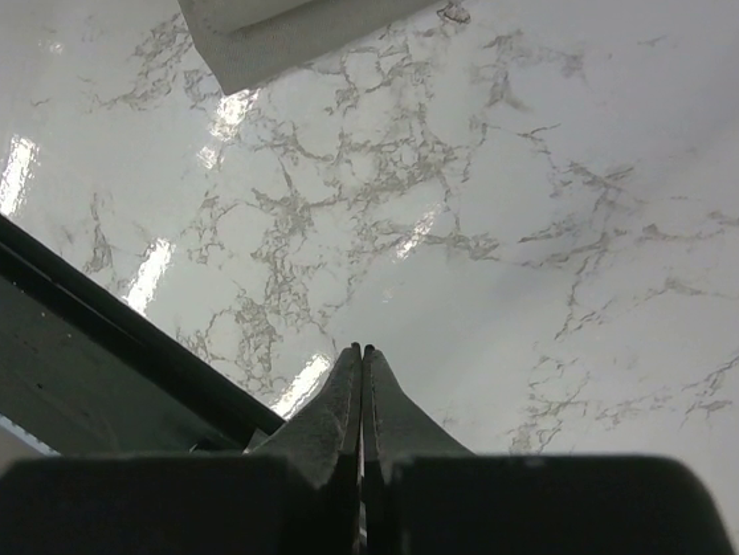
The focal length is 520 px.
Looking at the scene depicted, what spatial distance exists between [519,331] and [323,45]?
0.16 metres

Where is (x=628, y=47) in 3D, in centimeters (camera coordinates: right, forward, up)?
(9.8, 19.5, 8.7)

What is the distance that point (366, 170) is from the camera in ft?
0.78

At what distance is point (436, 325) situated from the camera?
0.26 meters

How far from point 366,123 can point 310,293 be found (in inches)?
3.62

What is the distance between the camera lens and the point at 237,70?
0.713 feet

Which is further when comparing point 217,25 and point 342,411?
point 217,25

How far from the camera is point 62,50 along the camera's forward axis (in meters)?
0.25

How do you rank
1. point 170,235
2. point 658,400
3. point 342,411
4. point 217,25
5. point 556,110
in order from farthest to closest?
1. point 170,235
2. point 658,400
3. point 556,110
4. point 217,25
5. point 342,411

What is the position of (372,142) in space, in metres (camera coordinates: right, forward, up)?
(0.001, 0.233, 0.060)

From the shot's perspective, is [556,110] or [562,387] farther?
[562,387]

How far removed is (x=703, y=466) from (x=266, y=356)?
9.38 inches

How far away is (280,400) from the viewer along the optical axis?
1.009ft

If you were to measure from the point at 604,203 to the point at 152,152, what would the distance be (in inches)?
8.44

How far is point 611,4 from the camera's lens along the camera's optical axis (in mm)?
191

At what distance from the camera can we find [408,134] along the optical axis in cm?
22.7

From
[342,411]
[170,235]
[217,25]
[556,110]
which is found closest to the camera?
[342,411]

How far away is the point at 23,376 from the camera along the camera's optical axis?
34.7 centimetres

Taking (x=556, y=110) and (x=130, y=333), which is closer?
(x=556, y=110)

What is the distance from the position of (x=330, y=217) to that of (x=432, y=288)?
60mm

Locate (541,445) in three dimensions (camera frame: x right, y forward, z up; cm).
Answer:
(9.3, 27.7, -9.1)

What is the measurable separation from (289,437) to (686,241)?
0.20 meters

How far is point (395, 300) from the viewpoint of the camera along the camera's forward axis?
262mm
